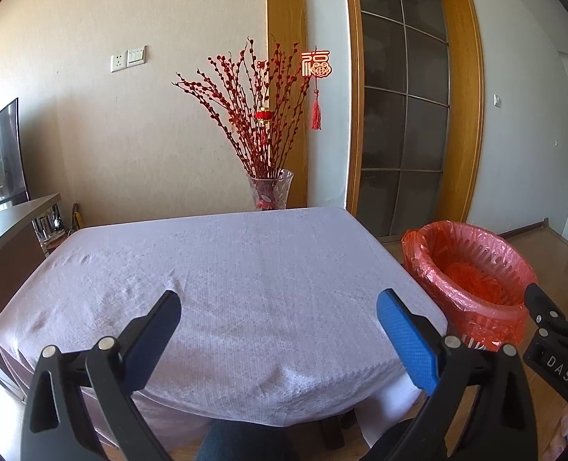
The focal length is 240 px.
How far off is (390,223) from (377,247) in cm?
137.1

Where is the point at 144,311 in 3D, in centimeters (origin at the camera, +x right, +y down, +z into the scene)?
(-17.5, 10.3, 25.2)

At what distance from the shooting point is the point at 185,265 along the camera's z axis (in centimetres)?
34.7

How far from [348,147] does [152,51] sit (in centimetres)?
96.8

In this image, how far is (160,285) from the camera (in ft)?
0.981

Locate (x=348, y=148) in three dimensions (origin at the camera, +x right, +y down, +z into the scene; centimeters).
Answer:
(29.2, -36.8, 100.9)

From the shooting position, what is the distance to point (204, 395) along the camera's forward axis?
0.551ft

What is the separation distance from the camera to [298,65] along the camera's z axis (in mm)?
797

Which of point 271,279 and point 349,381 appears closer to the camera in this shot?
point 349,381

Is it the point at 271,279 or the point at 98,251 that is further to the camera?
the point at 98,251

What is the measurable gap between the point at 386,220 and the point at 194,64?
1.512m

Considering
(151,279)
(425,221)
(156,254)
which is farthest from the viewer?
(425,221)

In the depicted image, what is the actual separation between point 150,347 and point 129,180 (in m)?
1.073

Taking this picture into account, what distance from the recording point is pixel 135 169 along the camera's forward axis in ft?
2.887

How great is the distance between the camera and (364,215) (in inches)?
60.84

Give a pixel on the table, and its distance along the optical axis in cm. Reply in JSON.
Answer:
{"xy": [223, 284], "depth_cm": 31.0}

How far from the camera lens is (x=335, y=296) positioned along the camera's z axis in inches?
11.38

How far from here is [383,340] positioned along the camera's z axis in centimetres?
22.1
